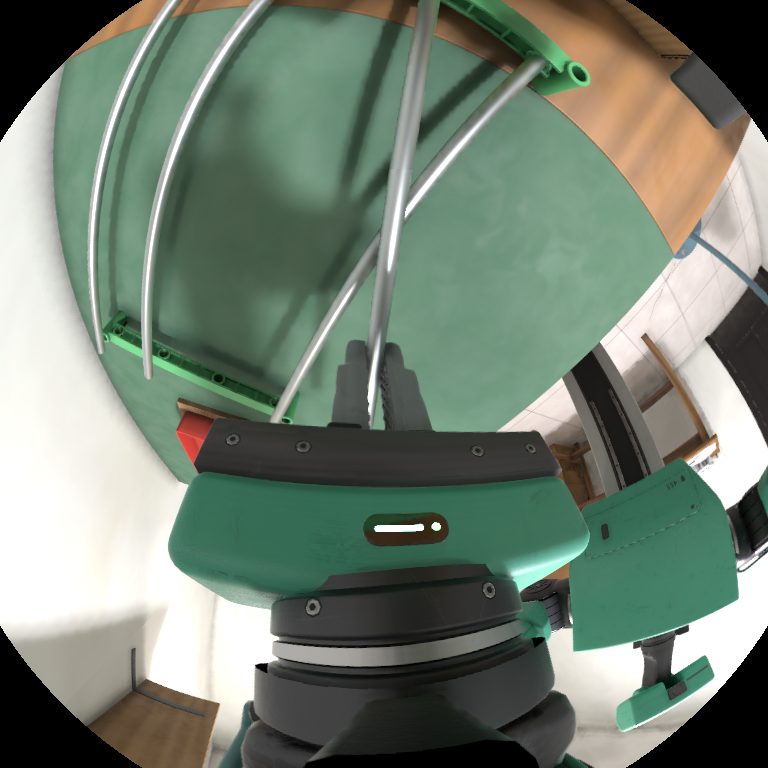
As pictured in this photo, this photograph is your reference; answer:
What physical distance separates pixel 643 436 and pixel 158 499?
1.33 metres

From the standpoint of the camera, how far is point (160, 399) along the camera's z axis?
33.8 cm

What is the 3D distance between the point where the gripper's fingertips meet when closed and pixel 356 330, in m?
0.09

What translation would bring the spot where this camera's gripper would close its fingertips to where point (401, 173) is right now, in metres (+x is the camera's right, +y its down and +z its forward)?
(0.014, -0.072, -0.072)

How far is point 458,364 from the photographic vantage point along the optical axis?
0.885 ft

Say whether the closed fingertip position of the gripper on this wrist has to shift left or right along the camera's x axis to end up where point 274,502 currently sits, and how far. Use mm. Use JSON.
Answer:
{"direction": "left", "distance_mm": 18}

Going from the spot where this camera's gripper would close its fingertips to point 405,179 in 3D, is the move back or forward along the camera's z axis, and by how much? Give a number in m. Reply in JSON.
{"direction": "back", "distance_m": 0.070}

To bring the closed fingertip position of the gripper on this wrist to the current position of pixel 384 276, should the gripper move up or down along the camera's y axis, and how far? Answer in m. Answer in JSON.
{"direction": "up", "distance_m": 0.032}

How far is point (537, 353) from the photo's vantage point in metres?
0.25

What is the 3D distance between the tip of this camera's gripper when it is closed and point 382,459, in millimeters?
100

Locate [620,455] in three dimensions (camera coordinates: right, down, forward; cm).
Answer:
(60.3, 18.2, 49.7)

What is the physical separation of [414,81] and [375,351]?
0.14 metres

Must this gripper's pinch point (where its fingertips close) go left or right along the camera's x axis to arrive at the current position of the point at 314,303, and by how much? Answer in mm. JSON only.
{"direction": "left", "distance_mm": 52}

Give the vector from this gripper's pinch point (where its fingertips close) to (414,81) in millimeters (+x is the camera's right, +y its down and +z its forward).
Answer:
(20, -111, -100)

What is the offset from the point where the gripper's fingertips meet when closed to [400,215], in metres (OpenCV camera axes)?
(0.014, -0.056, -0.060)

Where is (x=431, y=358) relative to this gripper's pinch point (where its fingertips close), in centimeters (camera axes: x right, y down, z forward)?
(5.4, -0.8, 10.1)

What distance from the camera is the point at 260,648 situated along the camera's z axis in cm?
115.7

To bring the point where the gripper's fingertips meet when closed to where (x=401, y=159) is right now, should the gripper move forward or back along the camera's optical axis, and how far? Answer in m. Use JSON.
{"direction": "back", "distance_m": 0.076}

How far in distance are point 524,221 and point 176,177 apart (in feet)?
0.86

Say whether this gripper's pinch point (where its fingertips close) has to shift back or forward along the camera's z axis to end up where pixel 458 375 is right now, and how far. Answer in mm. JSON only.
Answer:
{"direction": "forward", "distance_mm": 118}
